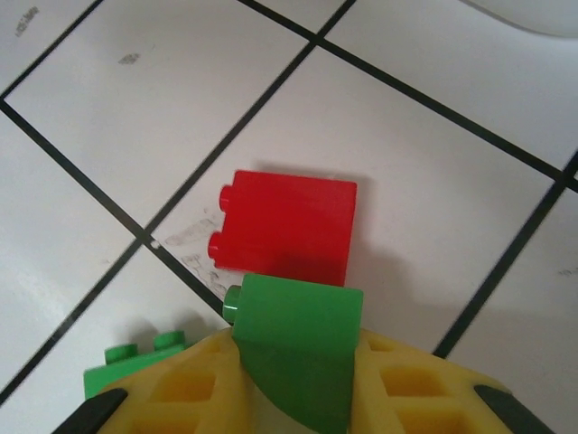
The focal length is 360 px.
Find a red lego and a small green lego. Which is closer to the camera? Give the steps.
Red lego: pixel (287, 226), depth ≈ 10.5 cm
Small green lego: pixel (295, 329), depth ≈ 8.1 cm
Depths: 8.1 < 10.5
Closer: small green lego
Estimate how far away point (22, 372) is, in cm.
12.1
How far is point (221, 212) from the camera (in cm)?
12.6
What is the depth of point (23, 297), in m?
0.129
